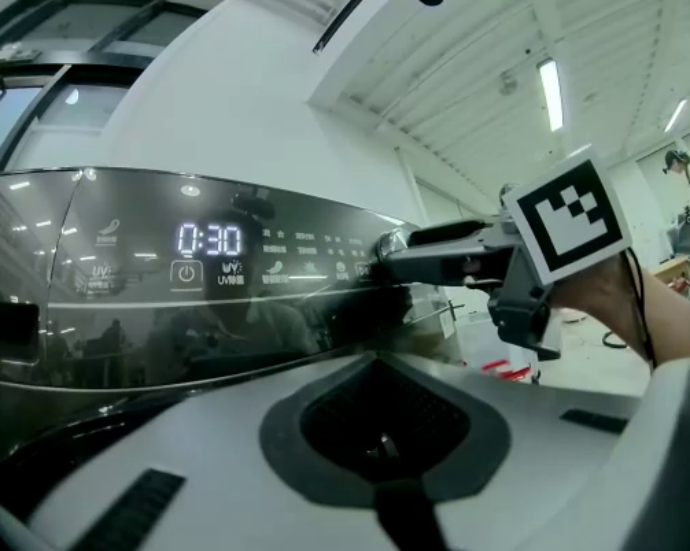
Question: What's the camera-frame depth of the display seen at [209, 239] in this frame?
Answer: 0.11 meters

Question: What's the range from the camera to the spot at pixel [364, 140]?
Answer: 1.71 meters

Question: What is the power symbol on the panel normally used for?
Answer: Switching the appliance on or off

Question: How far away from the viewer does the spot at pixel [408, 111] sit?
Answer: 1.78 meters

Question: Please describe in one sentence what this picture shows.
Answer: A wide-angle view shows a hand-held device bearing a black-and-white square marker reaching towards the glossy dark control panel of an appliance in a bright indoor space.

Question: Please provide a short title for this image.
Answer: Operating an Appliance Control Panel

